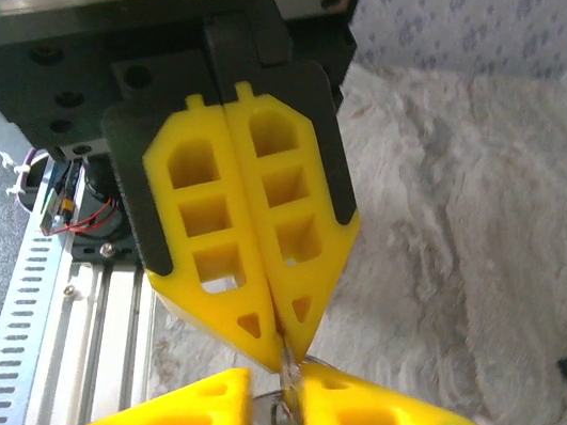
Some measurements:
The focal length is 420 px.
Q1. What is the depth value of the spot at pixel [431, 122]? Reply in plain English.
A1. In camera coordinates, the spot at pixel [431, 122] has a depth of 23.9 in.

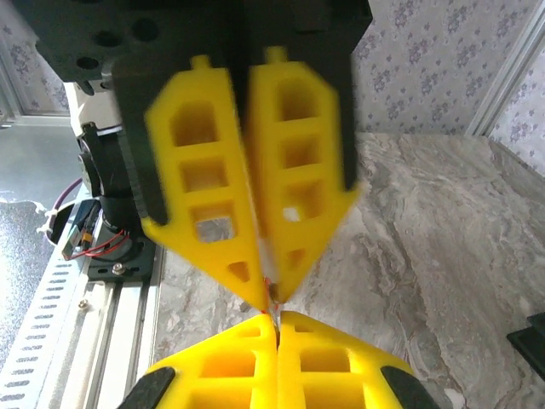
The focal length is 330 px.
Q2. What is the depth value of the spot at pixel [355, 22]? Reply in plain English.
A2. In camera coordinates, the spot at pixel [355, 22] has a depth of 4.2 in.

